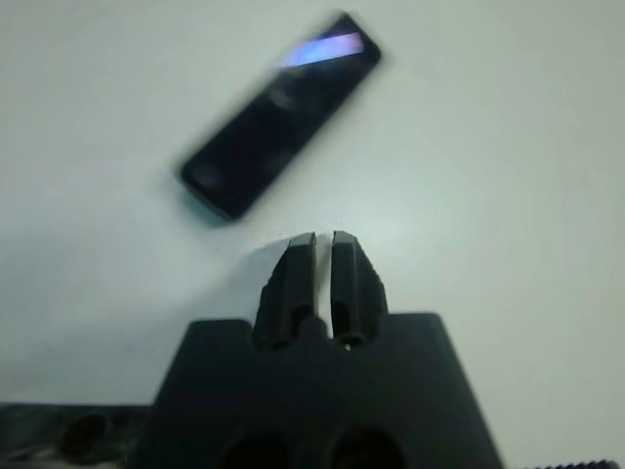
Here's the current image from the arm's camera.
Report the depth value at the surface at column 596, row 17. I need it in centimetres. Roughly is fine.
approx. 20 centimetres
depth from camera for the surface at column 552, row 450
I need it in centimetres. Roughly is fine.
approx. 18 centimetres
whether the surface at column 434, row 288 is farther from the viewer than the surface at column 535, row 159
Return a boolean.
false
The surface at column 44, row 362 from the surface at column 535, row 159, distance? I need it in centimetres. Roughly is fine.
approx. 26 centimetres
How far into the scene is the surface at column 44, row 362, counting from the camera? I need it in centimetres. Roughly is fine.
approx. 10 centimetres
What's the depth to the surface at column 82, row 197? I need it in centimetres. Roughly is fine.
approx. 10 centimetres
